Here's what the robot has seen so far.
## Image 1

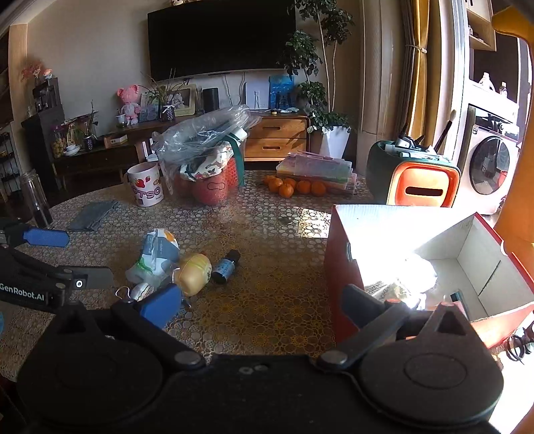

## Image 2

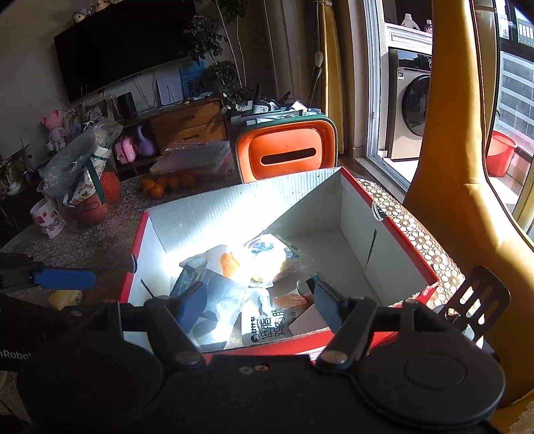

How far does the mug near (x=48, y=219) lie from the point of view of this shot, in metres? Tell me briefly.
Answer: I'd estimate 0.47 m.
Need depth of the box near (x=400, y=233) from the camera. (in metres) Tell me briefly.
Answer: Maybe 0.21 m.
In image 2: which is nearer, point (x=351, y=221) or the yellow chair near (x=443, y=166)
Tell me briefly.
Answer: That's point (x=351, y=221).
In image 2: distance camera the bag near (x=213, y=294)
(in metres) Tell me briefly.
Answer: Its depth is about 0.23 m.
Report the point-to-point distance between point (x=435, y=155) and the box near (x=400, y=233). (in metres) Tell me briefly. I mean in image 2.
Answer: Straight line: 0.40 m.
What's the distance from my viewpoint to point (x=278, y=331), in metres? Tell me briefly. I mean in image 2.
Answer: I'd say 0.26 m.
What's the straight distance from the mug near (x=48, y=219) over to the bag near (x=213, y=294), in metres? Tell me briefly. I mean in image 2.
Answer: It's about 0.58 m.
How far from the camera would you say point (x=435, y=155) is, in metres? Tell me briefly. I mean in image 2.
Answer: Roughly 0.45 m.
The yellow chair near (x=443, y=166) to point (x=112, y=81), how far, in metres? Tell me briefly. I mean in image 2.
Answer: ~2.10 m
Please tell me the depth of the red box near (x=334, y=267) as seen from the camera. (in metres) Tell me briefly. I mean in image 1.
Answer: About 0.32 m.
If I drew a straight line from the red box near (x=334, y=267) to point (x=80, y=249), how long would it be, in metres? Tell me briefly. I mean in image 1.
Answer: 0.51 m
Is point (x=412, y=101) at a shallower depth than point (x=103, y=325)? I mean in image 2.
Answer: No
